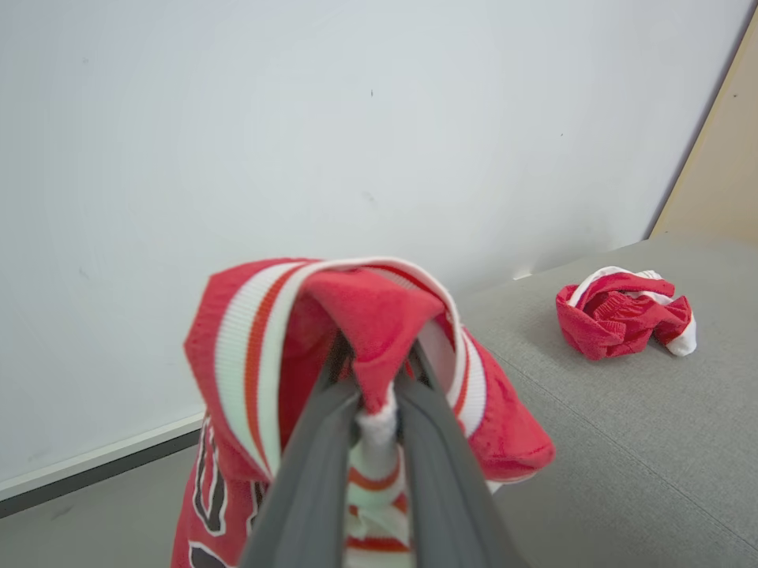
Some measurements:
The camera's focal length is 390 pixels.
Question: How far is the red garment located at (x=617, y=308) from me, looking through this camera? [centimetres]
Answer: about 49.0 cm

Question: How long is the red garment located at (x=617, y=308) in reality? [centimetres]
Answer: about 17.4 cm

